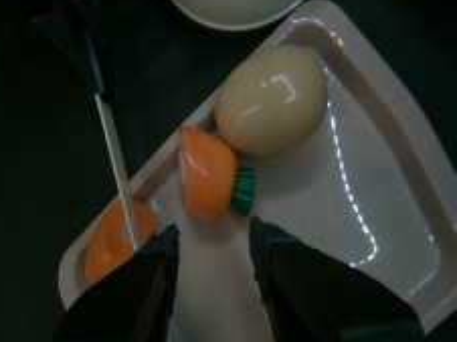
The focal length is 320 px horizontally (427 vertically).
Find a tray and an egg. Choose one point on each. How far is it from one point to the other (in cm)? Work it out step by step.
Tray: at (375, 191), depth ≈ 17.2 cm
Egg: at (276, 98), depth ≈ 15.1 cm
Difference across the image ≈ 6.8 cm
Depth difference = 17.2 - 15.1 = 2.1 cm
Straight-line distance = √(difference across the image² + depth difference²) = √(6.8² + 2.1²) = 7.1 cm
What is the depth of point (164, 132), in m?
0.202
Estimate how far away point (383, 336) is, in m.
0.071
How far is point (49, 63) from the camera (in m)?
0.223
